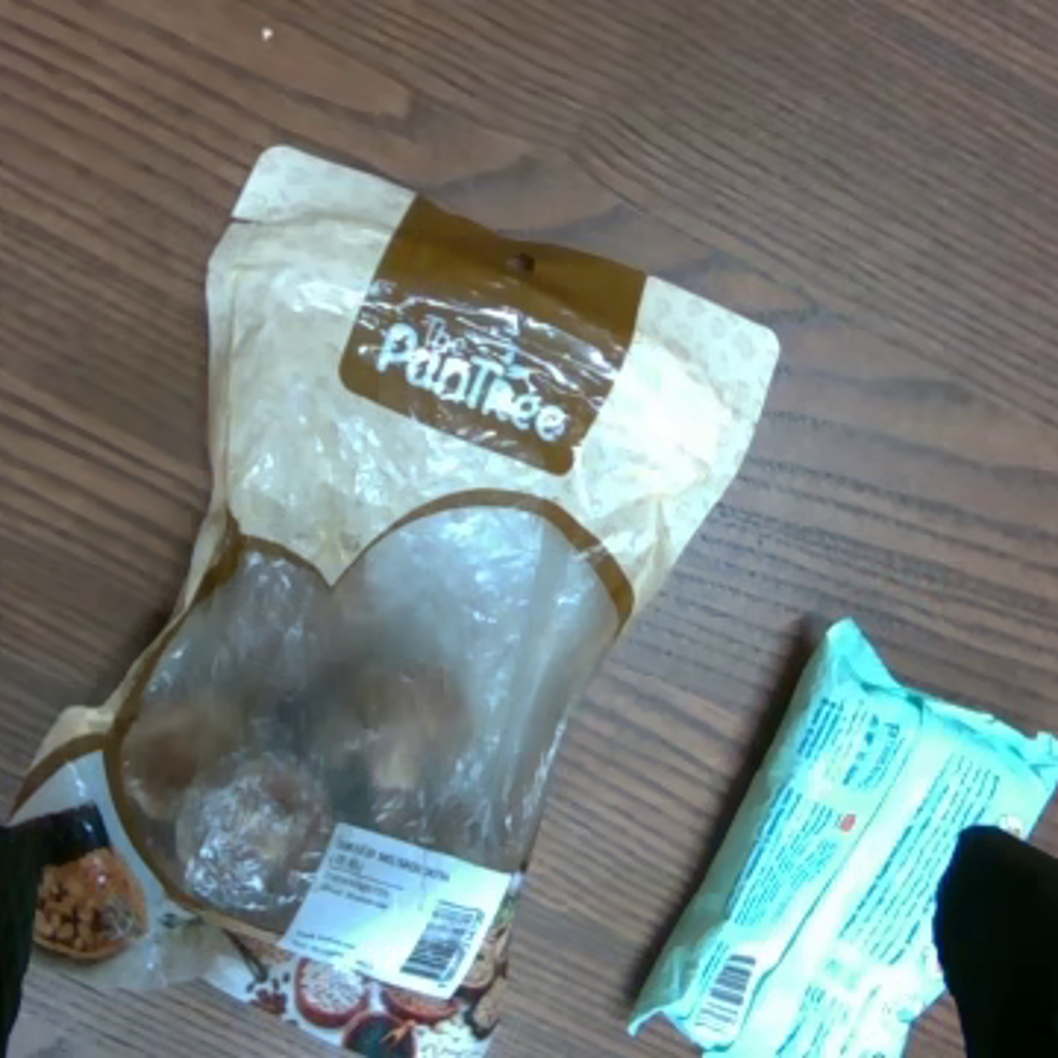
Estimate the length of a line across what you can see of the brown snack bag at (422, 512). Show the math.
True size ≈ 21.1 cm
Edge pixels: (247, 1000), (520, 243)
Size in pixels = √((520 - 247)² + (1000 - 243)²) = 805 px
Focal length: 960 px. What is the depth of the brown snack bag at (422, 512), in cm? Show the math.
Distance from the camera = focal length × true size / size in pixels = 960 × 21.1 / 805 = 25.2 cm
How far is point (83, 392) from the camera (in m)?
0.26
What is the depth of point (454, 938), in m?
0.24
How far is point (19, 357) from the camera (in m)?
0.26
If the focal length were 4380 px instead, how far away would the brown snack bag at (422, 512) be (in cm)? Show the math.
Distance from the camera = focal length × true size / size in pixels = 4380 × 21.1 / 805 = 114.8 cm
